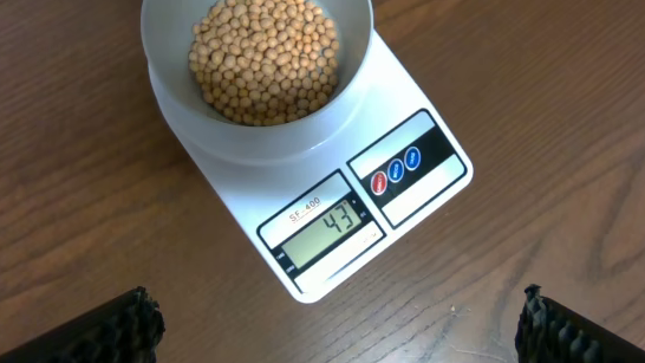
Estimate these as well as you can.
real distance pixel (549, 180) to pixel (509, 177)	0.032 m
pixel (14, 98) distance from lens	0.275 m
depth to pixel (616, 116)	0.286 m
pixel (14, 98) ↔ pixel (616, 116) distance	0.443 m
range to pixel (591, 203)	0.276 m
distance from camera to pixel (549, 180)	0.277 m
